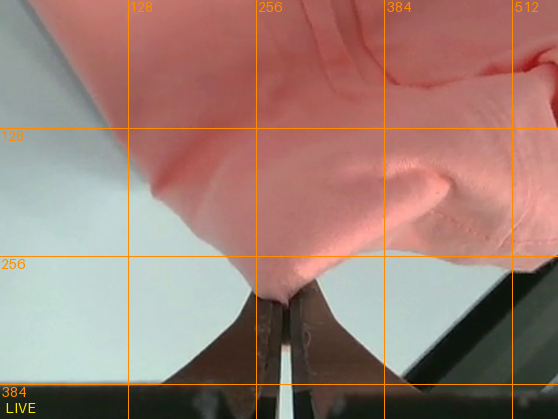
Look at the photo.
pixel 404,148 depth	5.8 in
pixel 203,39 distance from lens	9.4 in
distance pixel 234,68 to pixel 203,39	0.7 in
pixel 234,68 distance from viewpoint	9.8 in
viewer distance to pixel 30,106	8.7 in
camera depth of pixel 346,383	3.1 in
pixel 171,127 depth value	9.6 in
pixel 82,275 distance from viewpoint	10.2 in
